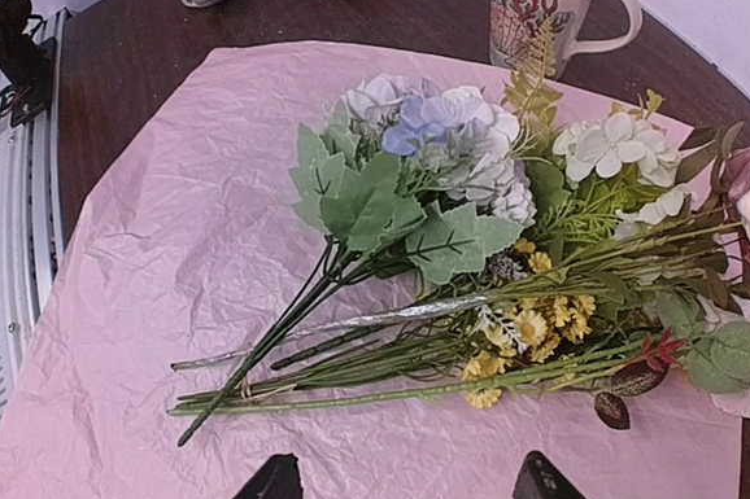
<question>Which side should the paper located at column 191, row 250 be moved toward, right or left in this photo, to come in line with the gripper?</question>
<answer>Right.</answer>
<question>would the gripper's fingertips end up beyond the paper located at column 191, row 250 after going 30 cm forward?</question>
<answer>Yes.</answer>
